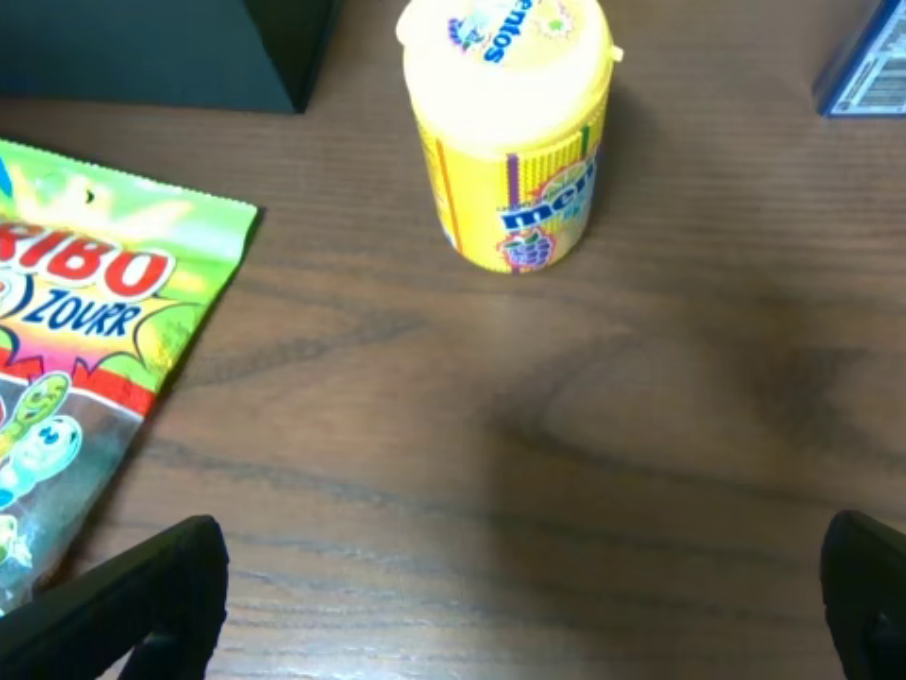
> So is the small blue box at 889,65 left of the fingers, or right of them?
right
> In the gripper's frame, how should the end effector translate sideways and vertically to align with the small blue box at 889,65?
139 millimeters to the right, 70 millimeters up
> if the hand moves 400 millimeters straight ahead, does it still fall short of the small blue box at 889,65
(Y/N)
N
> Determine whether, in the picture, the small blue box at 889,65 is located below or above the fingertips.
above
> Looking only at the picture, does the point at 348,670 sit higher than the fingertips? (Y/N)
N
